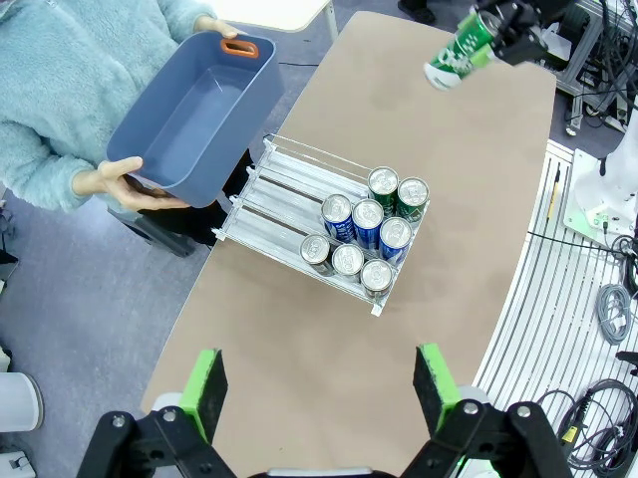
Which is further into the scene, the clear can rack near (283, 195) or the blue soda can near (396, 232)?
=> clear can rack
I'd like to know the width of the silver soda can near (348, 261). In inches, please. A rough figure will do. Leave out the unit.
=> 2
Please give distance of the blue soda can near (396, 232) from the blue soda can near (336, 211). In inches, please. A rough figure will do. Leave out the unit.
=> 4
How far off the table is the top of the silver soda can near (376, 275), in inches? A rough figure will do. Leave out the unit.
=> 5
